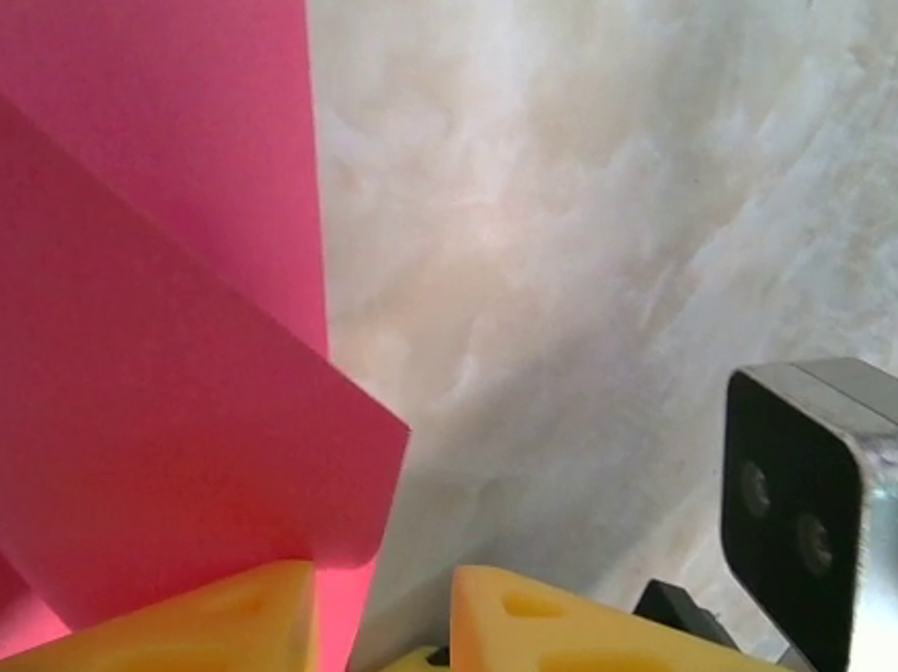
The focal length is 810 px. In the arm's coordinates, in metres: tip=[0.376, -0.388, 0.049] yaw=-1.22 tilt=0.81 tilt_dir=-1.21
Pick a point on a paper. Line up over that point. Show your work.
Paper: pixel (46, 218)
Going straight down, the gripper lands at: (352, 577)
Gap right in the image: about -0.023 m
Gap up in the image: about 0.048 m
Image right, in the arm's axes = (cos(yaw), sin(yaw)) = (cos(-1.22), sin(-1.22)) = (0.344, -0.939)
Image up, in the arm's axes = (-sin(yaw), cos(yaw)) = (0.939, 0.344)
Move = gap right * image right + gap up * image up = -0.023 * (0.344, -0.939) + 0.048 * (0.939, 0.344) = (0.037, 0.038) m
Goal = tip + move = (0.376, -0.388) + (0.037, 0.038) = (0.413, -0.350) m
Length of the move = sqrt(0.037^2 + 0.038^2) = 0.053 m
Lined up before the move (within 0.02 m)? 0.053 >= 0.02, so no
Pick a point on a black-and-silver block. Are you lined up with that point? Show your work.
Black-and-silver block: pixel (825, 516)
Going straight down, the gripper lands at: (352, 577)
Gap right in the image: about 0.054 m
Gap up in the image: about -0.002 m
Image right, in the arm's axes = (cos(yaw), sin(yaw)) = (cos(-1.22), sin(-1.22)) = (0.344, -0.939)
Image up, in the arm's axes = (-sin(yaw), cos(yaw)) = (0.939, 0.344)
Move = gap right * image right + gap up * image up = 0.054 * (0.344, -0.939) + (-0.002) * (0.939, 0.344) = (0.017, -0.051) m
Goal = tip + move = (0.376, -0.388) + (0.017, -0.051) = (0.393, -0.439) m
Length of the move = sqrt(0.017^2 + (-0.051)^2) = 0.054 m
Lined up (within 0.02 m)? 0.054 >= 0.02, so no
